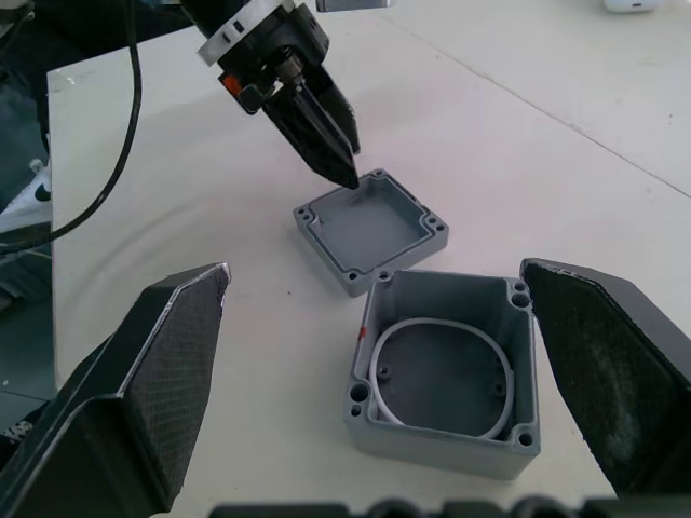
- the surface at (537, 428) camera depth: 15 centimeters
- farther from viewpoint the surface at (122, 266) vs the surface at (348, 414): the surface at (122, 266)
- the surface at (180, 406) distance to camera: 7 centimeters
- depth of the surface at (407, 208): 27 centimeters
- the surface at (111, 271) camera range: 29 centimeters
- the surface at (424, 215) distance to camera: 26 centimeters
